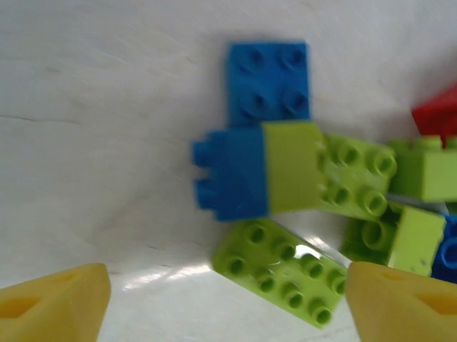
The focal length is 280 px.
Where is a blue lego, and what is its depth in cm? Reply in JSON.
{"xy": [267, 73], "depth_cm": 10.5}
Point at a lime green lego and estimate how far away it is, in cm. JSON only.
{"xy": [264, 258], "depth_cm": 12.2}
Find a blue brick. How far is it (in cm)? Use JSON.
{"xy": [445, 263], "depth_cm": 12.3}
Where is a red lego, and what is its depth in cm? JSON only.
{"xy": [435, 117], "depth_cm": 12.7}
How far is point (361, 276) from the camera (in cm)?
8.3
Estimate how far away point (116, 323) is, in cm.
12.6
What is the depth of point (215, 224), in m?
0.128
